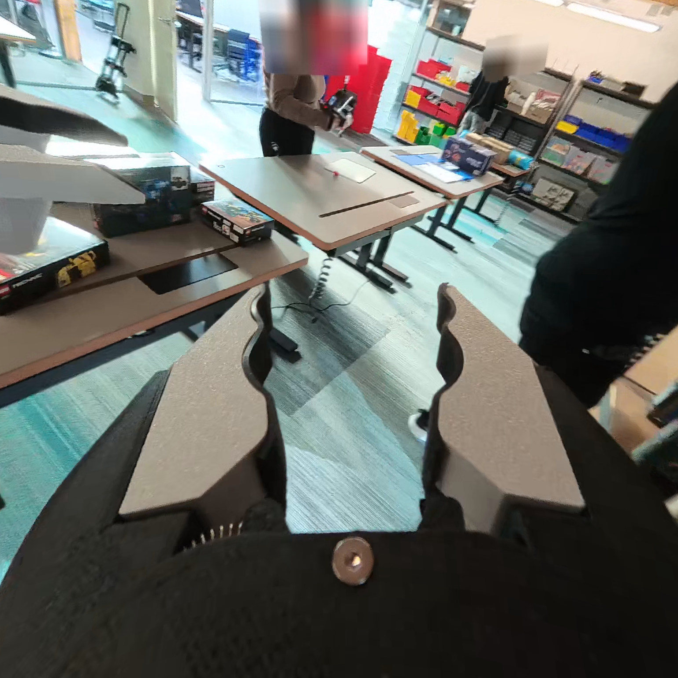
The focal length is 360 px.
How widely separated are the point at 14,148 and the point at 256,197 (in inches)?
53.29

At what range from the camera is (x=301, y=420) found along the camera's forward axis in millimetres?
1577

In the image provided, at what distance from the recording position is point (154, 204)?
1.061 m

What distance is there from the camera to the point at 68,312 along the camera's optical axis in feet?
2.658

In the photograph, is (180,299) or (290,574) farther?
(180,299)

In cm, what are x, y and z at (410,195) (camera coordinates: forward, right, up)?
(198.1, 41.8, 83.7)

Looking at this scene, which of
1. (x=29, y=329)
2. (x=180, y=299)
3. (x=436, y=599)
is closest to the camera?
(x=436, y=599)

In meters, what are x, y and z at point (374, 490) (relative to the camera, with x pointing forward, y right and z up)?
(1.427, 0.144, -0.586)

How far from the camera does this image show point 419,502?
1.430 metres

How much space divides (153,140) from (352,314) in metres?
2.822

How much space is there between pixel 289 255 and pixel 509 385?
1187 mm

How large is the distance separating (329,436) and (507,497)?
5.066ft

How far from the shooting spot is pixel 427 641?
0.045 metres

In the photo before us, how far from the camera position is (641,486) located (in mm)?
62

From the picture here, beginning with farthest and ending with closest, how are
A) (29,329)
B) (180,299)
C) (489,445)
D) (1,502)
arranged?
1. (180,299)
2. (29,329)
3. (1,502)
4. (489,445)

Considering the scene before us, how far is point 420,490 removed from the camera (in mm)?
1478

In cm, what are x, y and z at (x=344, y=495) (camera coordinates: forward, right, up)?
(138.7, 2.7, -58.4)

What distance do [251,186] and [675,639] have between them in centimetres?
164.7

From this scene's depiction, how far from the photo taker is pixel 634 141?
0.561m

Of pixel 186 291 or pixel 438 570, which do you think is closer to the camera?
pixel 438 570

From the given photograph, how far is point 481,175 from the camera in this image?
273.9 cm

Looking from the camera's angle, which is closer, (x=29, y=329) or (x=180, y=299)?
(x=29, y=329)

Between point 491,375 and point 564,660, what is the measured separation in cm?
5.3
